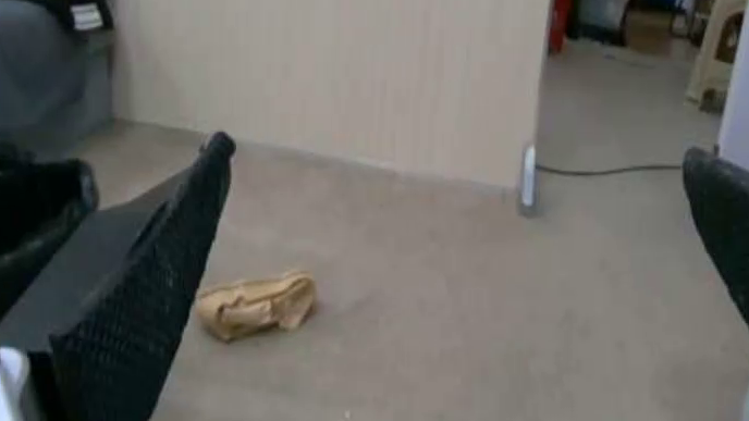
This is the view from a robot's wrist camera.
So how far away from us is the paper bag in this picture? Tell me briefly.

Around 0.838 meters.

What would a ruler say the paper bag is, lengthwise? Answer in a sentence.

It's 0.186 meters long.

